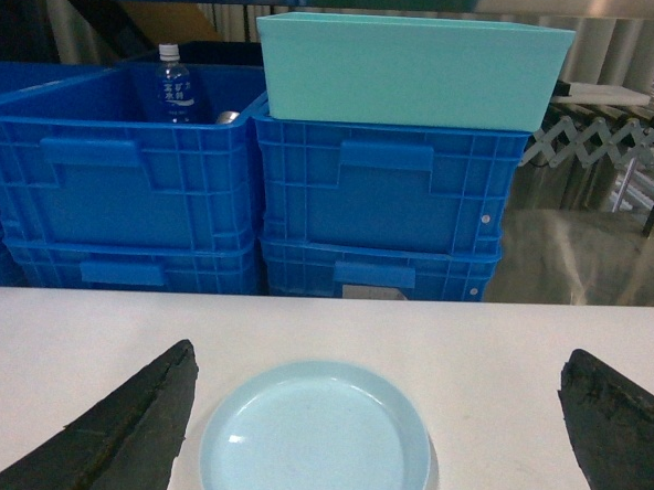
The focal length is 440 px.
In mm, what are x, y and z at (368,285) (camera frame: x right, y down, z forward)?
(54, 54, 588)

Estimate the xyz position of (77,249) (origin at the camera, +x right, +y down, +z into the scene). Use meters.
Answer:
(-0.305, 0.007, 0.549)

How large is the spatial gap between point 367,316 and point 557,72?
0.330 m

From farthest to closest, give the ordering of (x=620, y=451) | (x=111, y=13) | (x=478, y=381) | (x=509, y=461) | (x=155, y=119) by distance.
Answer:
(x=111, y=13) > (x=155, y=119) > (x=478, y=381) > (x=509, y=461) > (x=620, y=451)

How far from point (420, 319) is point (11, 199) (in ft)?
1.648

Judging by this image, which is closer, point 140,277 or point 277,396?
point 277,396

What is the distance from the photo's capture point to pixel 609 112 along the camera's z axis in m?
1.425

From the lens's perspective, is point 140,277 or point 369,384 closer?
point 369,384

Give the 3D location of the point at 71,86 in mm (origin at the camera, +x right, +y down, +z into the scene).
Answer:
(-380, -236, 672)

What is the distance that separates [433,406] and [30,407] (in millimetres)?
367

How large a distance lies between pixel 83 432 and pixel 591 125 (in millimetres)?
1617

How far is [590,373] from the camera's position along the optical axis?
87mm

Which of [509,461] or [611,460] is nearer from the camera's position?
[611,460]

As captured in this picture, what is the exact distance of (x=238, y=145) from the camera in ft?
1.630

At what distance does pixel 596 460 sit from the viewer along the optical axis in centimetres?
8.5

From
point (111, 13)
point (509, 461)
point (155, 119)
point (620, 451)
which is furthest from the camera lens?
point (111, 13)

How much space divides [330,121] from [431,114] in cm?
10.9

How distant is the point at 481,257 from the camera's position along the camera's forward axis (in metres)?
0.554

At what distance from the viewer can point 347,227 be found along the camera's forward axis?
55.9cm

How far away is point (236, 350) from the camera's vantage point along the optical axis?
1.542ft

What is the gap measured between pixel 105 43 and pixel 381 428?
4.506 ft

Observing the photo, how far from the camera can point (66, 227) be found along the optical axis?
21.47 inches

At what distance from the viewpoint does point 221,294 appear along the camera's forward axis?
22.61 inches
